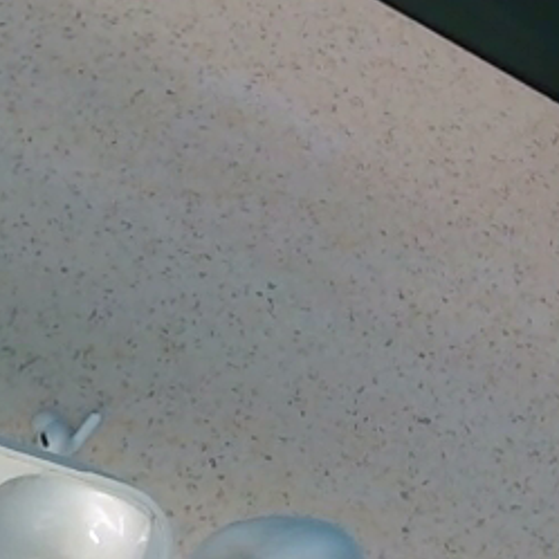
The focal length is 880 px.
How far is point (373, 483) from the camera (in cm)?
44.3
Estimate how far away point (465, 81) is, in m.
0.603
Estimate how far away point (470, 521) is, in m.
0.451
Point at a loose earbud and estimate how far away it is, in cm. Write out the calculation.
Position in the image: (61, 432)
Endpoints: (34, 434), (93, 434)
Apparent size = 93 − 34 = 59 px
Actual size ≈ 2.6 cm
Depth = focal length × actual size / apparent size = 880 × 2.6 / 59 = 38.8 cm
